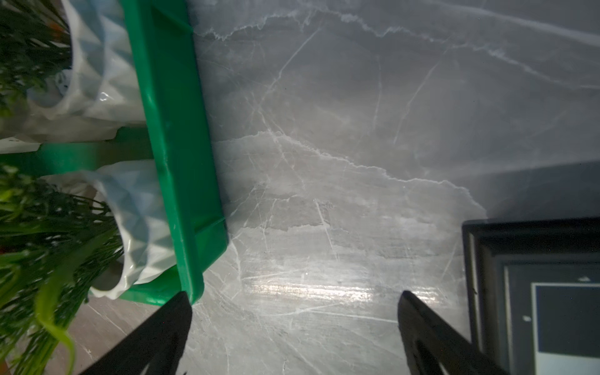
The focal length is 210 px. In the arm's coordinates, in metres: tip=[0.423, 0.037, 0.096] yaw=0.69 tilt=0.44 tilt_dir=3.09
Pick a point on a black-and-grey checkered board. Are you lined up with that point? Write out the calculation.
Black-and-grey checkered board: at (536, 291)
Where the gripper would land: (329, 232)
Offset right in the picture ≈ 0.108 m
Offset up in the picture ≈ 0.000 m
Picture right, in the arm's axes = (cos(yaw), sin(yaw)) = (cos(0.69), sin(0.69)) = (0.771, 0.637)
Picture up, in the arm's axes = (-sin(yaw), cos(yaw)) = (-0.637, 0.771)
Move = offset right × picture right + offset up × picture up = 0.108 × (0.771, 0.637) + 0.000 × (-0.637, 0.771) = (0.083, 0.069) m
Target = tip + move = (0.423, 0.037) + (0.083, 0.069) = (0.506, 0.106) m
Length of the move = √(0.083² + 0.069²) = 0.108 m
Lined up (within 0.02 m)? 0.108 ≥ 0.02, so no
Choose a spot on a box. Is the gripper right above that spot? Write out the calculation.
Box: at (175, 130)
Where the gripper would land: (329, 232)
Offset right in the picture ≈ -0.105 m
Offset up in the picture ≈ 0.075 m
Picture right, in the arm's axes = (cos(yaw), sin(yaw)) = (cos(0.69), sin(0.69)) = (0.771, 0.637)
Picture up, in the arm's axes = (-sin(yaw), cos(yaw)) = (-0.637, 0.771)
Move = offset right × picture right + offset up × picture up = -0.105 × (0.771, 0.637) + 0.075 × (-0.637, 0.771) = (-0.129, -0.009) m
Target = tip + move = (0.423, 0.037) + (-0.129, -0.009) = (0.294, 0.028) m
Length of the move = √((-0.129)² + (-0.009)²) = 0.129 m
Lined up (within 0.02 m)? 0.129 ≥ 0.02, so no
